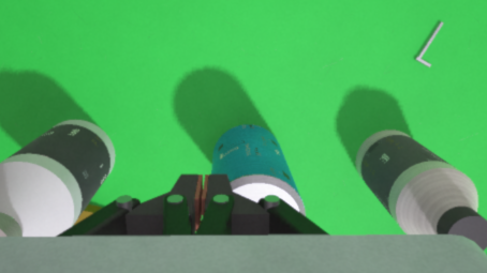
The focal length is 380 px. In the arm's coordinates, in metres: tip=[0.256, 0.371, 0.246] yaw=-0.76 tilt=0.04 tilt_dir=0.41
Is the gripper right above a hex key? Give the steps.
Hex key: pixel (426, 46)
Spot straight below the gripper: (217, 80)
Gap right in the picture: about 0.188 m
Gap up in the picture: about 0.031 m
Picture right, in the arm's axes = (cos(yaw), sin(yaw)) = (cos(-0.76), sin(-0.76)) = (0.725, -0.689)
Picture up, in the arm's axes = (-sin(yaw), cos(yaw)) = (0.689, 0.725)
Move = gap right * picture right + gap up * picture up = 0.188 * (0.725, -0.689) + 0.031 * (0.689, 0.725) = (0.158, -0.107) m
New position = tip + move = (0.256, 0.371) + (0.158, -0.107) = (0.414, 0.264) m
Distance to move = sqrt(0.158^2 + (-0.107)^2) = 0.191 m
Lined up (within 0.02 m)? 0.191 >= 0.02, so no
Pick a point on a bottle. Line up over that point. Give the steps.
Bottle: pixel (43, 183)
Spot straight below the gripper: (217, 80)
Gap right in the picture: about -0.114 m
Gap up in the picture: about -0.049 m
Picture right, in the arm's axes = (cos(yaw), sin(yaw)) = (cos(-0.76), sin(-0.76)) = (0.725, -0.689)
Picture up, in the arm's axes = (-sin(yaw), cos(yaw)) = (0.689, 0.725)
Move = gap right * picture right + gap up * picture up = -0.114 * (0.725, -0.689) + (-0.049) * (0.689, 0.725) = (-0.116, 0.043) m
New position = tip + move = (0.256, 0.371) + (-0.116, 0.043) = (0.140, 0.414) m
Distance to move = sqrt((-0.116)^2 + 0.043^2) = 0.124 m
Lined up before moving (within 0.02 m)? 0.124 >= 0.02, so no
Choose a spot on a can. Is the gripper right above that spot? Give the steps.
Can: pixel (255, 165)
Spot straight below the gripper: (217, 80)
Gap right in the picture: about 0.028 m
Gap up in the picture: about -0.041 m
Picture right, in the arm's axes = (cos(yaw), sin(yaw)) = (cos(-0.76), sin(-0.76)) = (0.725, -0.689)
Picture up, in the arm's axes = (-sin(yaw), cos(yaw)) = (0.689, 0.725)
Move = gap right * picture right + gap up * picture up = 0.028 * (0.725, -0.689) + (-0.041) * (0.689, 0.725) = (-0.008, -0.049) m
New position = tip + move = (0.256, 0.371) + (-0.008, -0.049) = (0.248, 0.322) m
Distance to move = sqrt((-0.008)^2 + (-0.049)^2) = 0.050 m
Lined up (within 0.02 m)? 0.050 >= 0.02, so no
